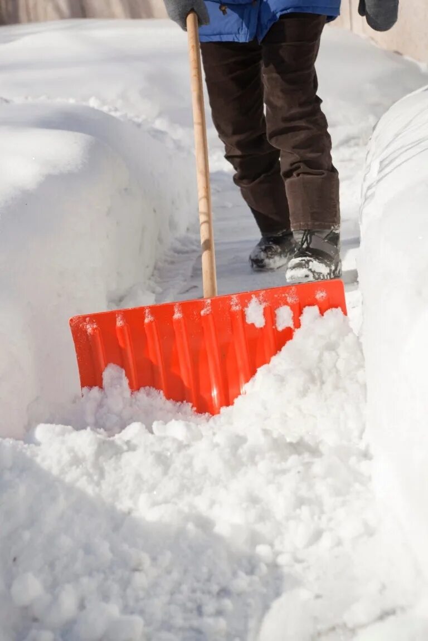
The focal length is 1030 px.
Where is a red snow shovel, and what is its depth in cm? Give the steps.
Pixel: (198, 327)
Endpoints: (173, 398), (195, 16)
Span in the image = sqrt((195 - 173)^2 + (398 - 16)^2) = 383 px
Actual span ≈ 85.4 cm
Depth = focal length * actual span / span in the image = 1030 * 85.4 / 383 = 229.7 cm
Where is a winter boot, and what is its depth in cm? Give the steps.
Pixel: (316, 255)
Endpoints: (292, 282), (338, 228)
Span in the image = sqrt((338 - 292)^2 + (282 - 228)^2) = 71 px
Actual span ≈ 18.5 cm
Depth = focal length * actual span / span in the image = 1030 * 18.5 / 71 = 268.4 cm
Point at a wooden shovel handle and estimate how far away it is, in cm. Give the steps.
Pixel: (202, 160)
Endpoints: (193, 11), (210, 296)
Span in the image = sqrt((210 - 193)^2 + (296 - 11)^2) = 286 px
Actual span ≈ 70.1 cm
Depth = focal length * actual span / span in the image = 1030 * 70.1 / 286 = 252.5 cm
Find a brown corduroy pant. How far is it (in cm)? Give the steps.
Pixel: (285, 127)
Endpoints: (254, 40), (297, 229)
Span in the image = sqrt((297 - 254)^2 + (229 - 40)^2) = 194 px
Actual span ≈ 50.6 cm
Depth = focal length * actual span / span in the image = 1030 * 50.6 / 194 = 268.6 cm
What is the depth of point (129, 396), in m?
2.256
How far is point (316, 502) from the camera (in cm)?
194.1
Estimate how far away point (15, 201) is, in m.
2.464
